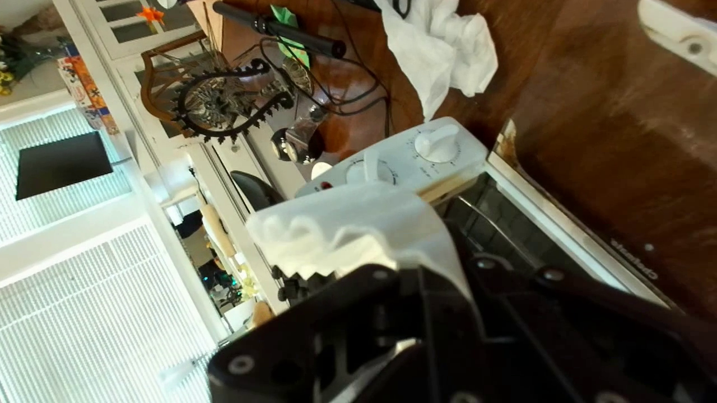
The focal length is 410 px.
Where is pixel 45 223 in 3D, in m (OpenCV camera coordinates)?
(-1.577, 0.103, 2.050)

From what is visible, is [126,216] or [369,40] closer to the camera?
[369,40]

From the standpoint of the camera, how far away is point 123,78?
2.037 metres

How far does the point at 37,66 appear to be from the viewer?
7.571ft

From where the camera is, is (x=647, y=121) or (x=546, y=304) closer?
(x=546, y=304)

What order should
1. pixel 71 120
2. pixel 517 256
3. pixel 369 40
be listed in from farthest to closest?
pixel 71 120, pixel 369 40, pixel 517 256

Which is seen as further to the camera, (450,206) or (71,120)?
(71,120)

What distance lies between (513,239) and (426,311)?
0.334 metres

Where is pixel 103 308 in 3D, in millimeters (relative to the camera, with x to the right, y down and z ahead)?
(-1255, 511, 1996)

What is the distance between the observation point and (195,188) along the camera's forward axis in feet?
7.109

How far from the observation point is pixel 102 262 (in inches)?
80.98

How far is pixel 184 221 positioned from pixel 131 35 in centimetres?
100.8

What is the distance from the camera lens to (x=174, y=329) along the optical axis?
2.042 meters

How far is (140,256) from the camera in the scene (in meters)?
2.113

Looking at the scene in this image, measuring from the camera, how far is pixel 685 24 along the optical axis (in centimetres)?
23.7

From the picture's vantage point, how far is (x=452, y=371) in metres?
0.075

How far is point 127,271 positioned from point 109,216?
11.85 inches

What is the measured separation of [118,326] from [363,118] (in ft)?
6.429

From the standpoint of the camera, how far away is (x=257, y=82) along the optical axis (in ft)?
2.250

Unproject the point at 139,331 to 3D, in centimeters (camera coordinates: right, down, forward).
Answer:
(-108.2, 62.7, 200.1)

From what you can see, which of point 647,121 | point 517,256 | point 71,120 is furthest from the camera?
point 71,120

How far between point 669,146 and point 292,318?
0.286m

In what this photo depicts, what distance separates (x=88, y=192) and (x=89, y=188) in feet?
0.072
